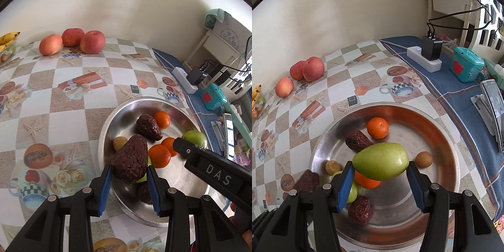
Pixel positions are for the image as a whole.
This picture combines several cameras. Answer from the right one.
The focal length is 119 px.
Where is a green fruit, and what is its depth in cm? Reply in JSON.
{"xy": [381, 164], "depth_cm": 9.8}
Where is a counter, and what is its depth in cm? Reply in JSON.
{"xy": [333, 81], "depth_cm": 27.3}
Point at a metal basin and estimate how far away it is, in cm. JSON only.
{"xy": [438, 136], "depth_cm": 16.8}
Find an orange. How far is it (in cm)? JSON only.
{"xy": [366, 182], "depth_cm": 14.5}
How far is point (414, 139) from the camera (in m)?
0.193
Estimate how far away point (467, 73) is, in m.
0.215
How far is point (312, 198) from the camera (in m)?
0.066
